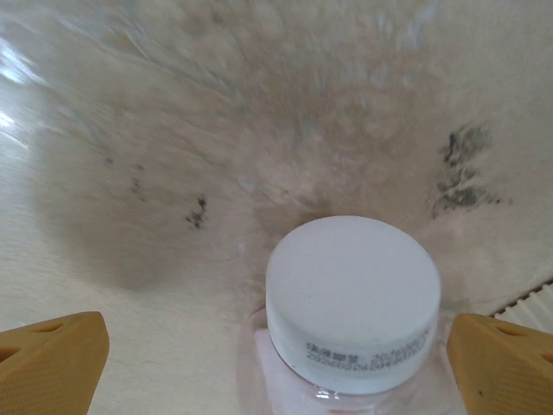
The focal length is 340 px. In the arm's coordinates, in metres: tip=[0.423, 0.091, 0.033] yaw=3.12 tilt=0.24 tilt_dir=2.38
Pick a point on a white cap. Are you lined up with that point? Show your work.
White cap: at (350, 302)
Going straight down, the gripper lands at: (266, 276)
Offset right in the image ≈ 0.014 m
Offset up in the image ≈ 0.023 m, ignoring height (the point only appears below the landing spot because of the viewpoint)
Image right, in the arm's axes = (cos(yaw), sin(yaw)) = (cos(3.12), sin(3.12)) = (-1.000, 0.022)
Image up, in the arm's axes = (-sin(yaw), cos(yaw)) = (-0.022, -1.000)
Move = offset right × image right + offset up × image up = 0.014 × (-1.000, 0.022) + 0.023 × (-0.022, -1.000) = (-0.015, -0.023) m
New position = tip + move = (0.423, 0.091) + (-0.015, -0.023) = (0.408, 0.068) m
Length of the move = √((-0.015)² + (-0.023)²) = 0.027 m
Lined up (within 0.02 m)? 0.027 ≥ 0.02, so no
